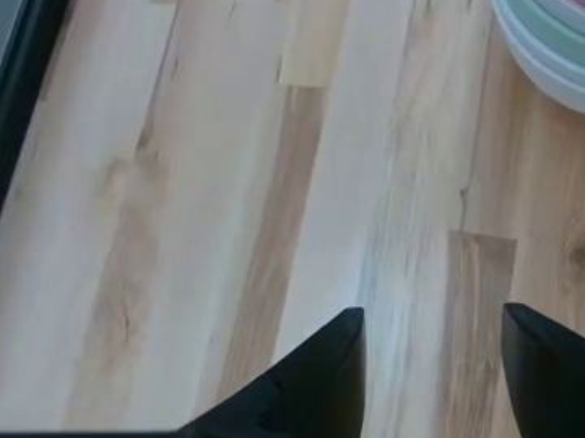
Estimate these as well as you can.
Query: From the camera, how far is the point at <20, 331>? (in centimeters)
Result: 38.5 cm
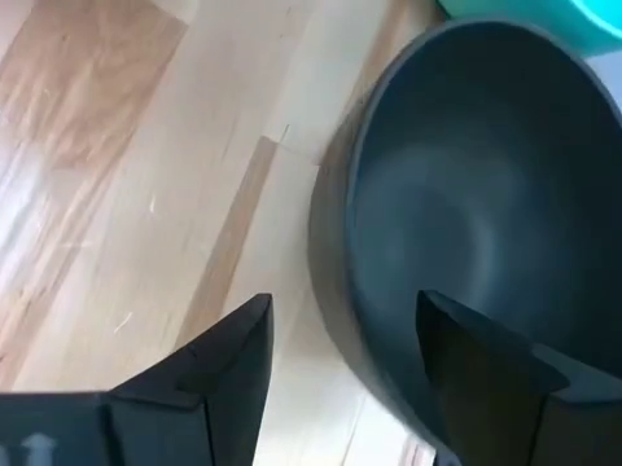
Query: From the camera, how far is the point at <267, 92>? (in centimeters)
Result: 17.9 cm
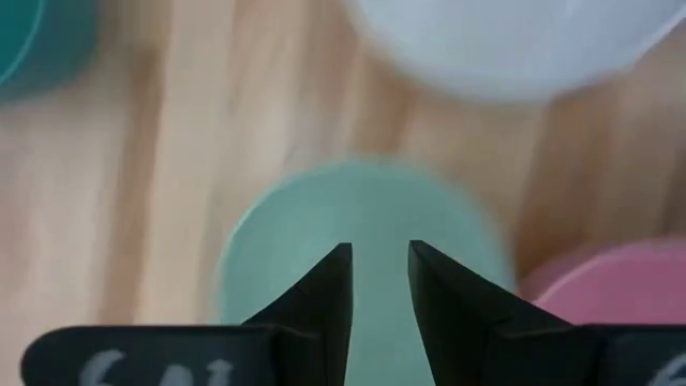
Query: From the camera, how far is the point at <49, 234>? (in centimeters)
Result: 26.6 cm
